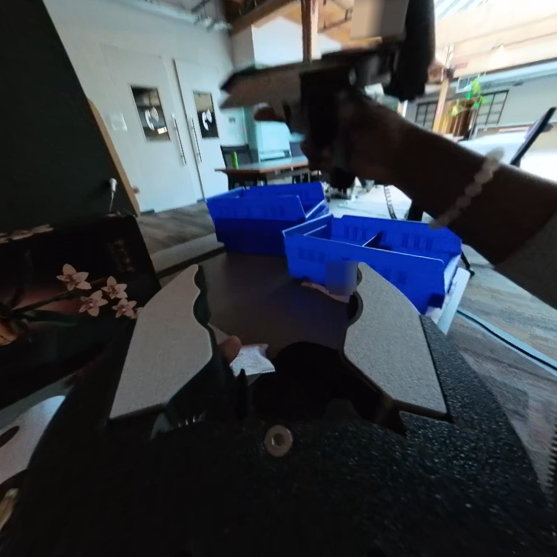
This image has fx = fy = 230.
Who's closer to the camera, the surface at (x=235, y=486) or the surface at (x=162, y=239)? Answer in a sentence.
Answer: The surface at (x=235, y=486) is nearer the lens.
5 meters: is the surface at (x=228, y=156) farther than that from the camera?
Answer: no
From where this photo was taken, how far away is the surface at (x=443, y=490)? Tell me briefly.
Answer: Around 0.04 meters.
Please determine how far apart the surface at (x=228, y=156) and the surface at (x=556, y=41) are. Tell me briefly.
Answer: 5.93 meters
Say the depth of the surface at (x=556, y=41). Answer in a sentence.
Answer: The depth is 3.95 meters.
